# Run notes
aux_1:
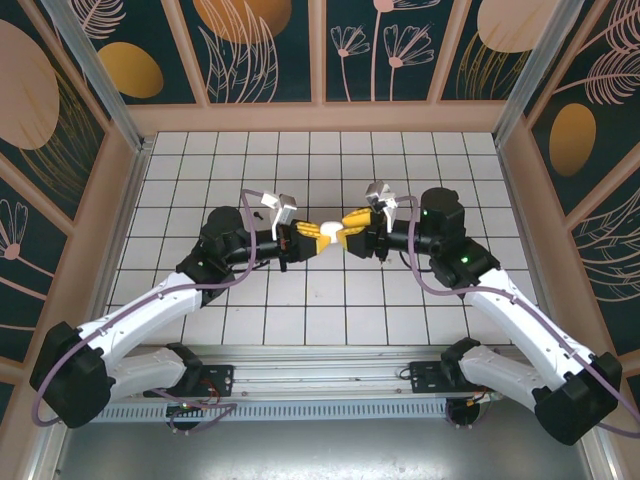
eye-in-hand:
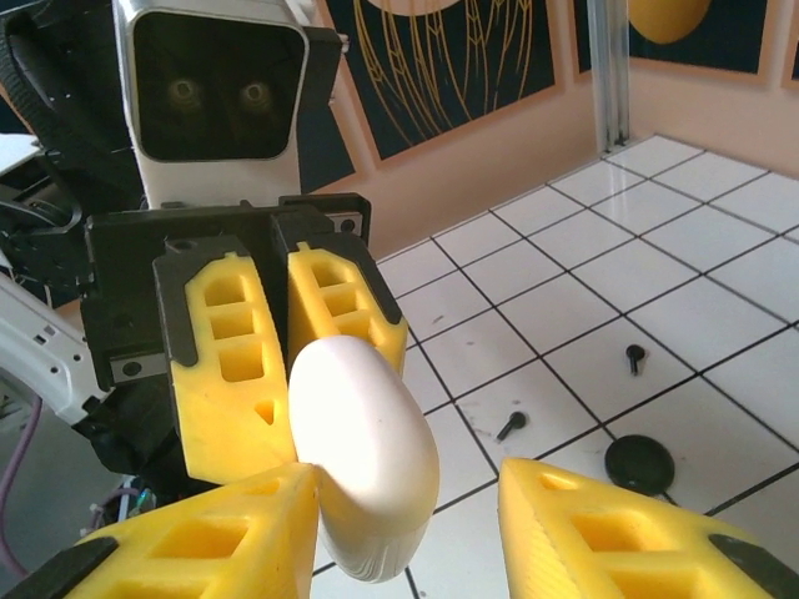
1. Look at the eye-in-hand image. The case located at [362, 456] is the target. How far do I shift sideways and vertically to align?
0.9 cm left; 0.9 cm up
